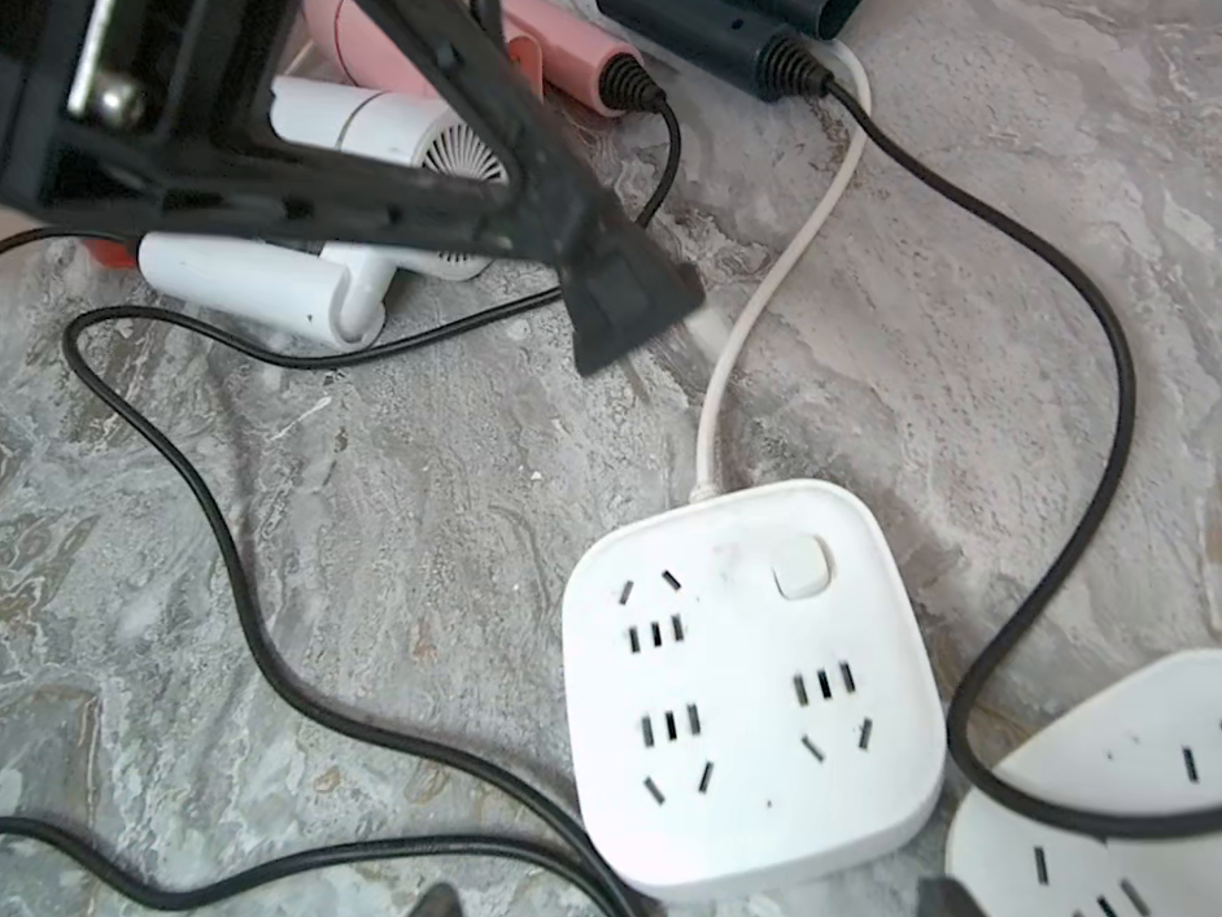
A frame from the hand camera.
<question>Tell me the distance from the viewpoint to the white square power strip located at (753, 693).</question>
<answer>approx. 23.3 centimetres</answer>
<question>What width must the gripper clear to close on the white square power strip located at (753, 693)?</question>
<answer>approx. 9.7 centimetres</answer>
